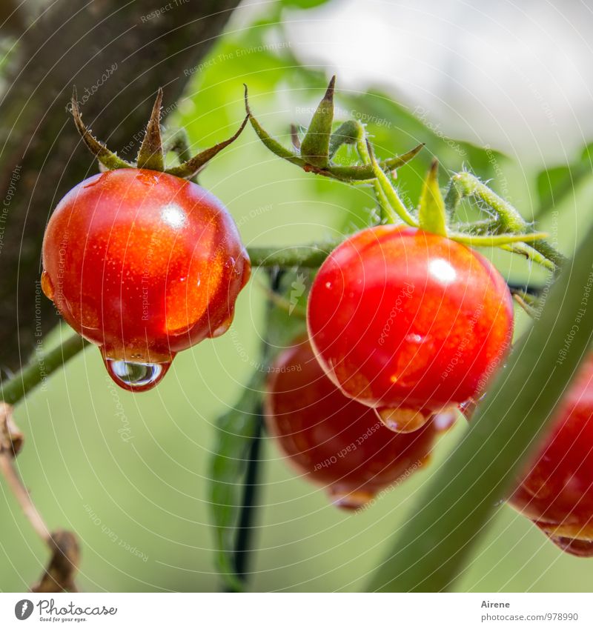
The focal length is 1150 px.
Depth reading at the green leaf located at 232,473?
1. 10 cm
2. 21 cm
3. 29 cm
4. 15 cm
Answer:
2. 21 cm
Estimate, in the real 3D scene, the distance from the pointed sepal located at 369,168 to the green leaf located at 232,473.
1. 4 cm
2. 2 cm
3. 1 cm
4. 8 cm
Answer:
4. 8 cm
